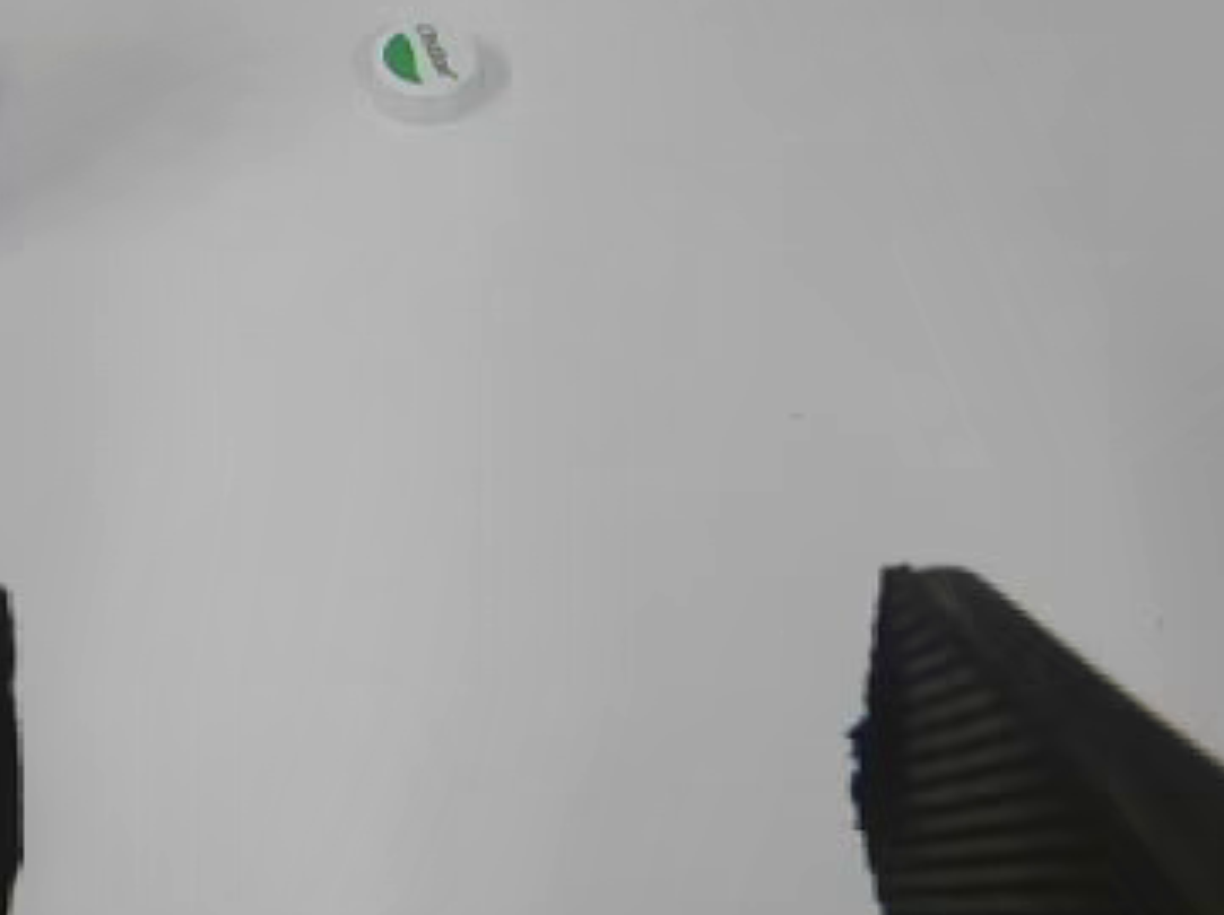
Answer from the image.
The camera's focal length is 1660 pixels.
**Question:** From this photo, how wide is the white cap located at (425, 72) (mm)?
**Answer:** 33

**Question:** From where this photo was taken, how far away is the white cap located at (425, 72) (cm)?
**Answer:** 46.2

